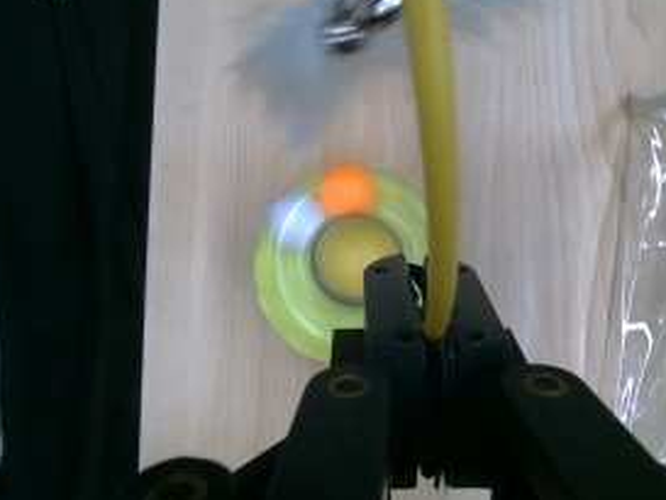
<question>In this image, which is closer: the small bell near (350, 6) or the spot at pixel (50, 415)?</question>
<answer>The small bell near (350, 6)</answer>
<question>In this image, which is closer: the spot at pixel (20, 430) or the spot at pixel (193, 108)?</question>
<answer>The spot at pixel (193, 108)</answer>
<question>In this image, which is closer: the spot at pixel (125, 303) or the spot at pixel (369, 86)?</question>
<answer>The spot at pixel (369, 86)</answer>
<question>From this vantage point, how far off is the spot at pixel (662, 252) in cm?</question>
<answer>28.4 centimetres</answer>
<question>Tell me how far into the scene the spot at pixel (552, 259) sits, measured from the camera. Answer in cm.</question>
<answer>28.0 centimetres</answer>
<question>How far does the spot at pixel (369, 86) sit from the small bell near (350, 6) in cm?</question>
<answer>4.1 centimetres</answer>
